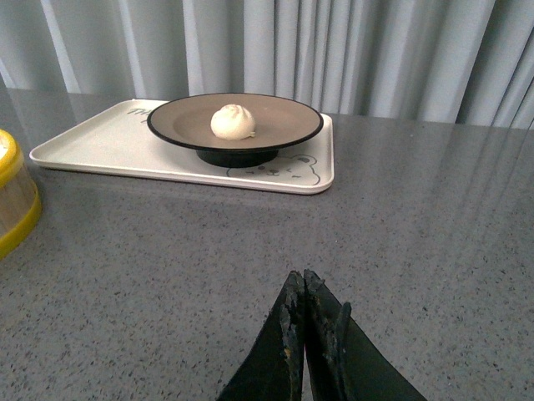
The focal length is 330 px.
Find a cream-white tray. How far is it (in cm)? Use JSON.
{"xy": [109, 146], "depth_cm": 46.5}
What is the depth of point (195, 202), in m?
0.349
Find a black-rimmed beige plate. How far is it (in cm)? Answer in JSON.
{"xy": [284, 121], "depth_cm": 48.0}
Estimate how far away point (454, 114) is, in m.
0.600
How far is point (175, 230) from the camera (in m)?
0.308
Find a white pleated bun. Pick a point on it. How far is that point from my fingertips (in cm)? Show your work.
Where the fingertips would meet: at (293, 279), depth ≈ 10.0 cm
White pleated bun: at (233, 123), depth ≈ 41.8 cm
Forward = object depth − fingertip depth = 41.8 − 10.0 = 31.8 cm
Right of the fingertips ≈ -5.1 cm
Down from the fingertips ≈ -12.5 cm
Total distance = √(forward² + right² + down²) = √(31.8² + (-5.1)² + (-12.5)²) = 34.5 cm
